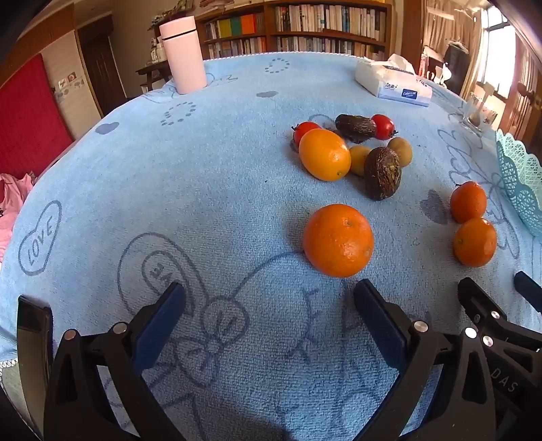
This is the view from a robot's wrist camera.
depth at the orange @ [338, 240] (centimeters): 9.3
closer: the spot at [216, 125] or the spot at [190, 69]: spot at [216, 125]
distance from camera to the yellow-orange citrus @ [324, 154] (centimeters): 13.5
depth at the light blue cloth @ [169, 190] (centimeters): 15.6
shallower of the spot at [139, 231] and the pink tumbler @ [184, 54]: spot at [139, 231]
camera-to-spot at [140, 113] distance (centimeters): 23.2
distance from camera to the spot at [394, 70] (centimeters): 22.9
